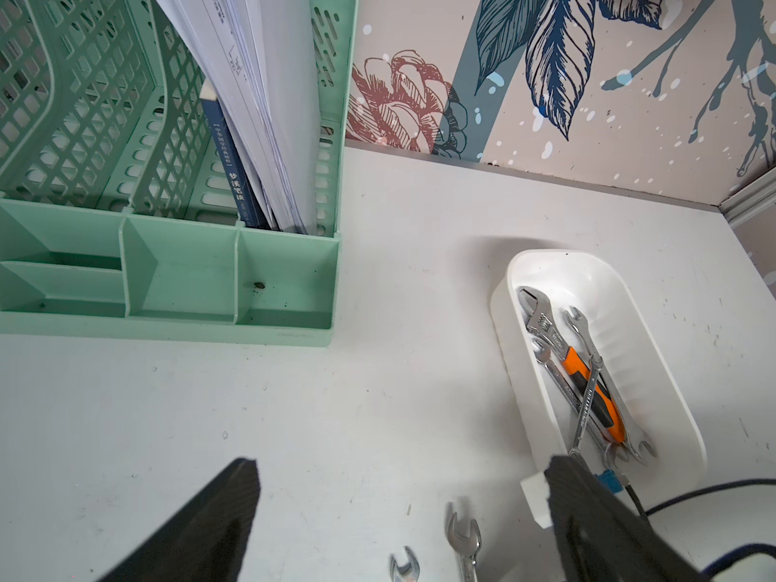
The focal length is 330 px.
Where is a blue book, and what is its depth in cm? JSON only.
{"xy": [250, 211], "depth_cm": 27.0}
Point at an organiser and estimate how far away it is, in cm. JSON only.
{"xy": [98, 239], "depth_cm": 27.2}
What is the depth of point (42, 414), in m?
0.26
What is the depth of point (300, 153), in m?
0.34
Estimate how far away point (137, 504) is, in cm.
24.6
